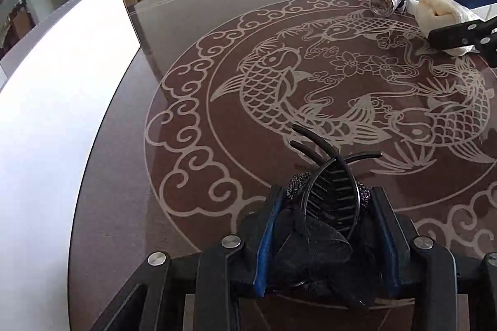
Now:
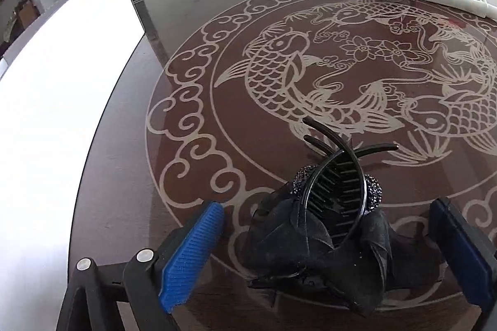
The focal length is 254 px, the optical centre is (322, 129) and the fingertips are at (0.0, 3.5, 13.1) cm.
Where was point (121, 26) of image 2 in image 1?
[118, 38]
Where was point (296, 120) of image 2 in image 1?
[289, 133]
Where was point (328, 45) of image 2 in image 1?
[318, 60]
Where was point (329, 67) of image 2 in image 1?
[320, 82]
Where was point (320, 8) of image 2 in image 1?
[311, 24]
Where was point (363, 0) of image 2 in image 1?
[352, 16]
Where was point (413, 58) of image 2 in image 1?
[399, 72]
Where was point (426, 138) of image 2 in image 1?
[412, 148]
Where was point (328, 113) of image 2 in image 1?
[319, 126]
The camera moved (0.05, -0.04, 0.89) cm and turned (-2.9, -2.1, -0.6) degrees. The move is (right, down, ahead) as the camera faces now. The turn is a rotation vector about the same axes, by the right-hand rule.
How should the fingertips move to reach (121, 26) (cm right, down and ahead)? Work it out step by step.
Match in image 1: (118, 38)
Lens distortion: too large to triangulate
Depth by eye ~ 18.2 cm
Right of the camera ~ -20.6 cm
Down from the camera ~ -10.6 cm
From the fingertips = (right, down, depth) - fingertips = (-20.6, -10.6, 18.2) - (0.0, 3.5, 13.1) = (-20.6, -14.1, 5.1) cm
Between the fingers? no
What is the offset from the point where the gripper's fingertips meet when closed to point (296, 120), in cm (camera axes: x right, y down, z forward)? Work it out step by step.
Match in image 1: (289, 133)
Lens distortion: small
With the camera's turn undone = (289, 133) rotated by (2.9, 2.1, 0.6) degrees = (298, 120)
Shift in x = 298 - 296 = 2 px, too small to triangulate
Depth by eye ~ 14.7 cm
Right of the camera = (x - centre x) * depth / focal length = (296 - 322) * 14.7 / 254 = -1.5 cm
Down from the camera = (y - centre y) * depth / focal length = (120 - 129) * 14.7 / 254 = -0.5 cm
From the fingertips = (right, down, depth) - fingertips = (-1.5, -0.5, 14.7) - (0.0, 3.5, 13.1) = (-1.5, -4.0, 1.6) cm
Between the fingers? no
